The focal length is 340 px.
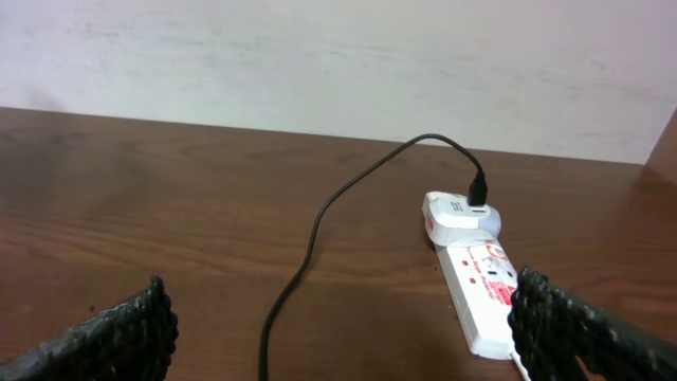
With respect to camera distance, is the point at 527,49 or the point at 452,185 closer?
the point at 452,185

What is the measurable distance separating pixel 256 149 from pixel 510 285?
0.402m

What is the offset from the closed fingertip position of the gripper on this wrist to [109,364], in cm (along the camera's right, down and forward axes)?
(-4.6, 0.1, -2.6)

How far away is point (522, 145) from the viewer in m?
0.614

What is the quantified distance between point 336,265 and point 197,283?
0.424 ft

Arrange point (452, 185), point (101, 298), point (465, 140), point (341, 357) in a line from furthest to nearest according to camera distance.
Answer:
point (465, 140) → point (452, 185) → point (101, 298) → point (341, 357)

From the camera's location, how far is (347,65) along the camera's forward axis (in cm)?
55.5

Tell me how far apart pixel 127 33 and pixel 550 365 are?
0.662 metres

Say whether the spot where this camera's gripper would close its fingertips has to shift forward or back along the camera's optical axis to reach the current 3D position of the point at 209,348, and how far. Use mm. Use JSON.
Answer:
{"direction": "forward", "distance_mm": 157}

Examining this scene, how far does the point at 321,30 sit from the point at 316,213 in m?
0.298

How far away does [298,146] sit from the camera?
22.41 inches

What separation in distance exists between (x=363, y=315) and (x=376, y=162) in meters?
0.295

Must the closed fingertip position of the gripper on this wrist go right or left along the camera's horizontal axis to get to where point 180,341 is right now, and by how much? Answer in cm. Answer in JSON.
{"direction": "left", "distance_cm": 11.6}

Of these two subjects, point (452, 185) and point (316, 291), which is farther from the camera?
point (452, 185)

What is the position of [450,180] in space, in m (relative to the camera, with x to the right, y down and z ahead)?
(0.168, -0.012, 0.502)

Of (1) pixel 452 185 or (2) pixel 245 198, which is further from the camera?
(1) pixel 452 185

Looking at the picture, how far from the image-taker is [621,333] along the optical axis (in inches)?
2.55

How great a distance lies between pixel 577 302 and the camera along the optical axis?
0.076 m

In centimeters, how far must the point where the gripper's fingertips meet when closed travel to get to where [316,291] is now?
22.1

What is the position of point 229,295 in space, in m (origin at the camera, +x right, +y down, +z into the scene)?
(-0.092, 0.092, 0.296)

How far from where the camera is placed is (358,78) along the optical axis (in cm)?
56.6

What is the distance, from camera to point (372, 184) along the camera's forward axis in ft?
1.570

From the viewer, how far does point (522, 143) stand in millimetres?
612

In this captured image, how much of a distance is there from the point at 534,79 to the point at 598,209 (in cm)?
22.8

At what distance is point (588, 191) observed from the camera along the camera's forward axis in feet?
1.656

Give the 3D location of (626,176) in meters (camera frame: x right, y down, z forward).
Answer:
(0.477, -0.021, 0.556)

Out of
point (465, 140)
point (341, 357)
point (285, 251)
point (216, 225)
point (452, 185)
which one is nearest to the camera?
point (341, 357)
